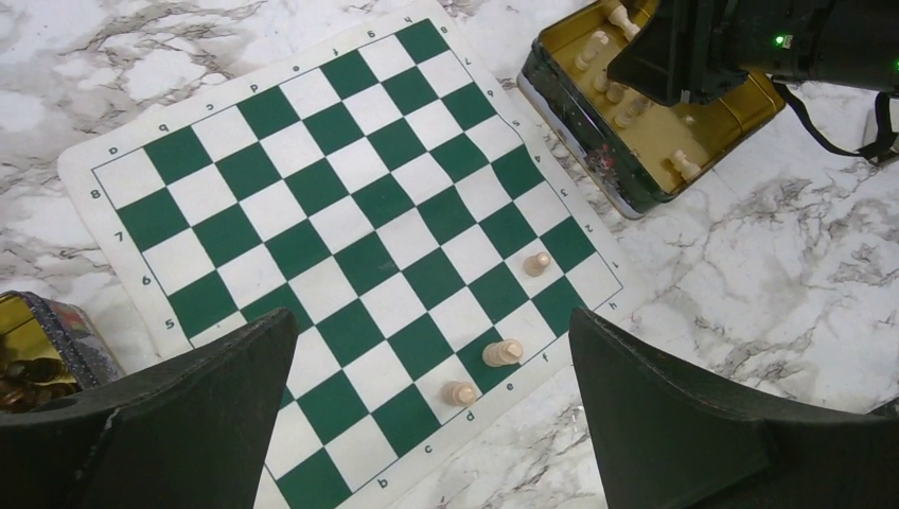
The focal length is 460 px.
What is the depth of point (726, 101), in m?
0.445
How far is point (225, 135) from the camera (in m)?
0.352
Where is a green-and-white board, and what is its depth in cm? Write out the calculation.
Position in the image: (318, 191)
Edges: (246, 76), (476, 434)
Span in the image = √((476 − 246)² + (434 − 76)²) = 426 px
True span ≈ 33.1 cm
Distance from the camera = focal length × true span / span in the image = 460 × 33.1 / 426 = 35.7 cm
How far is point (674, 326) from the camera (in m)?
0.383
